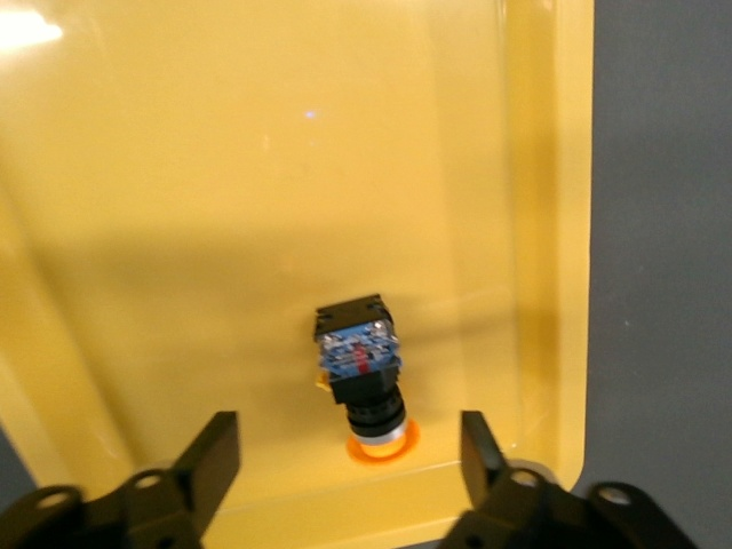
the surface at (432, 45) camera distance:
0.180 metres
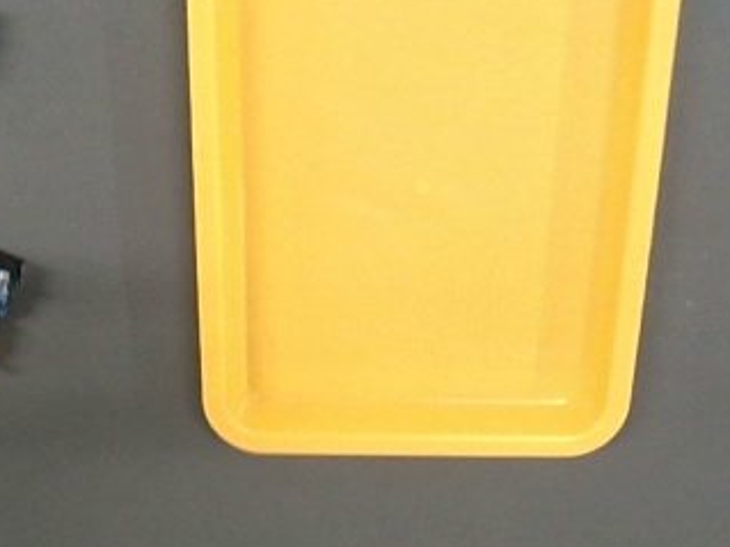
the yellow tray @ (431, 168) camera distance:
0.532 metres
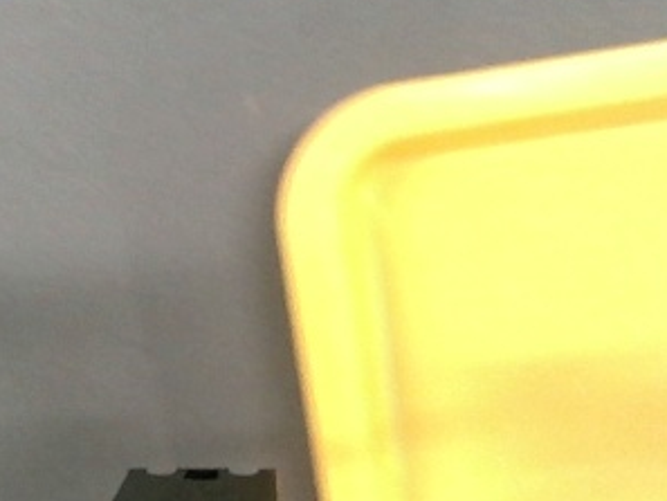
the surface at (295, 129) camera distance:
0.278 metres
